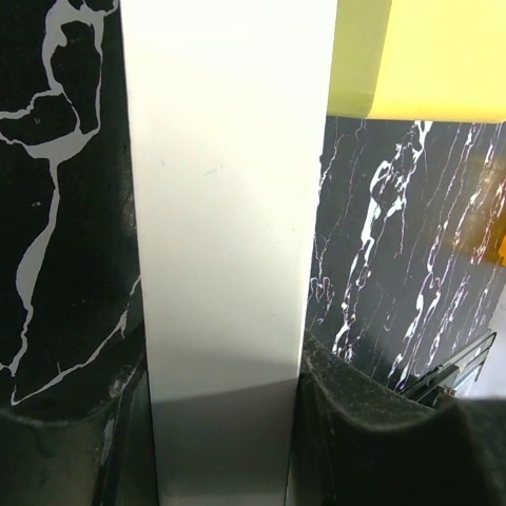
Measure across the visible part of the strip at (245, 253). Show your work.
Real size ≈ 3.1 cm
Endpoints: (140, 253), (310, 253)
Size in pixels = 310 − 140 = 170 px
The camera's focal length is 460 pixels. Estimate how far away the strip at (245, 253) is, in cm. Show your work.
Depth = focal length × real size ÷ size in pixels = 460 × 3.1 ÷ 170 = 8.4 cm
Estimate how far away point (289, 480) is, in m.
0.106
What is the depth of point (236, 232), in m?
0.080
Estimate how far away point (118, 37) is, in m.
0.117
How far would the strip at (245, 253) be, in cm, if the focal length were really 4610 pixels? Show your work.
Depth = focal length × real size ÷ size in pixels = 4610 × 3.1 ÷ 170 = 84.1 cm
